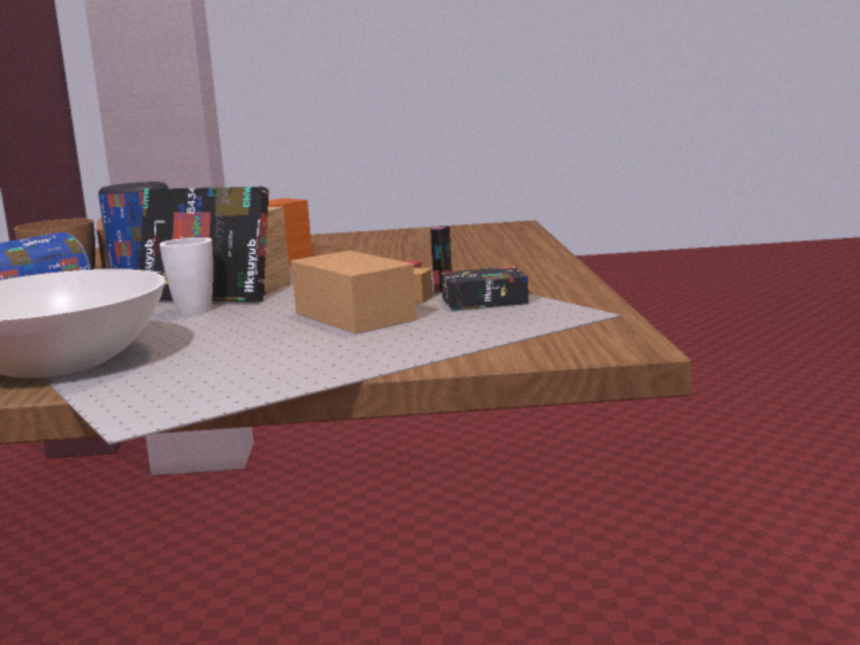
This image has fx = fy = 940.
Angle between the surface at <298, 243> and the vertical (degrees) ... 0°
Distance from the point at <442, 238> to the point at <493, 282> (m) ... 0.09 metres
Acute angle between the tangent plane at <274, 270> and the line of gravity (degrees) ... 0°
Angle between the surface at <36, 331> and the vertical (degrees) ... 24°
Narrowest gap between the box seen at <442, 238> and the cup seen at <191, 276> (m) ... 0.21 metres
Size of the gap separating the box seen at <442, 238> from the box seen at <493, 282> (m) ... 0.03 metres
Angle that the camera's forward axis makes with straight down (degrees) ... 76°
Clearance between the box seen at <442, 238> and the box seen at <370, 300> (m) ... 0.08 metres
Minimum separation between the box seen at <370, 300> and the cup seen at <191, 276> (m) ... 0.08 metres
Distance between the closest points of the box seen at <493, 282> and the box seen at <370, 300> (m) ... 0.04 metres
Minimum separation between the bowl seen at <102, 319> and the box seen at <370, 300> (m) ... 0.12 metres
